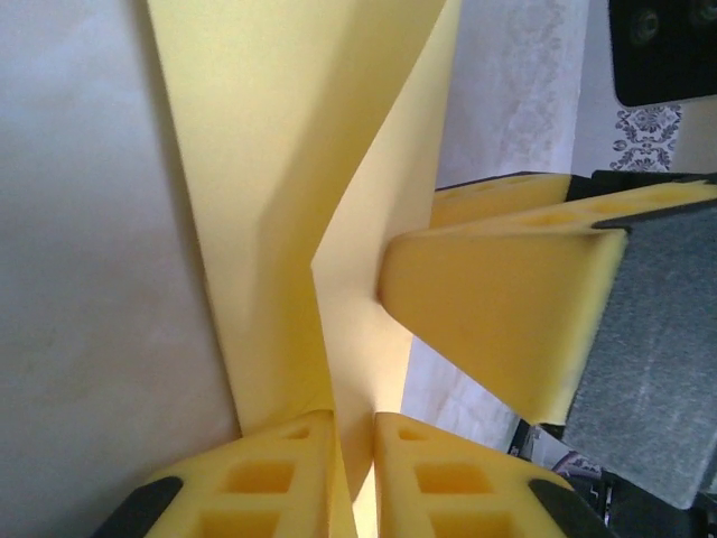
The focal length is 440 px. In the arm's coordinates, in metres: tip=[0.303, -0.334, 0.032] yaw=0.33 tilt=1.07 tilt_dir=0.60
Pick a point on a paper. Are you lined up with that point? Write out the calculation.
Paper: pixel (269, 168)
Where the gripper would land, going straight down: (354, 433)
Offset right in the image ≈ -0.011 m
Offset up in the image ≈ 0.055 m
Image right, in the arm's axes = (cos(yaw), sin(yaw)) = (cos(0.33), sin(0.33)) = (0.946, 0.324)
Image up, in the arm's axes = (-sin(yaw), cos(yaw)) = (-0.324, 0.946)
Move = offset right * image right + offset up * image up = -0.011 * (0.946, 0.324) + 0.055 * (-0.324, 0.946) = (-0.028, 0.048) m
Target = tip + move = (0.303, -0.334) + (-0.028, 0.048) = (0.275, -0.286) m
Length of the move = sqrt((-0.028)^2 + 0.048^2) = 0.056 m
Lined up (within 0.02 m)? 0.056 >= 0.02, so no
